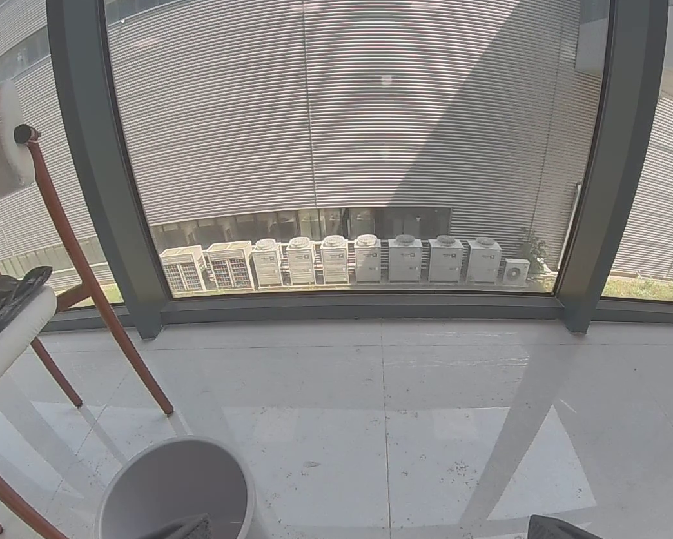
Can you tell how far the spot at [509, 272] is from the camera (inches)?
About 41.8 in.
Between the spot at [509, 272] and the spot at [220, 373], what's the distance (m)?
approx 0.982 m
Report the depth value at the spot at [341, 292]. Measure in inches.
45.5 in.
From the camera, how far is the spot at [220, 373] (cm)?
About 89.3 cm from the camera.
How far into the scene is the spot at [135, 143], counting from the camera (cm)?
About 98.1 cm from the camera.
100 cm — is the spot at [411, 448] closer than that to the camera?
Yes.
